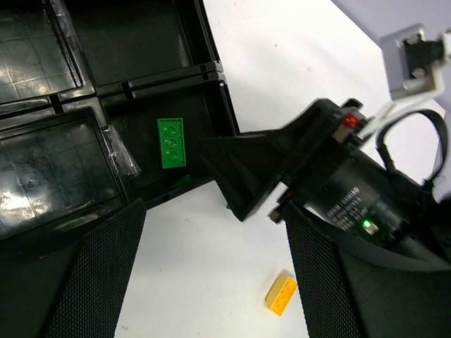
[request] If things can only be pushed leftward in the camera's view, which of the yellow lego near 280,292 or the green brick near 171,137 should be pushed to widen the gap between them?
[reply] the green brick
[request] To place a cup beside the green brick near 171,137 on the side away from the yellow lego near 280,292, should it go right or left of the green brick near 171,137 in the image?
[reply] left
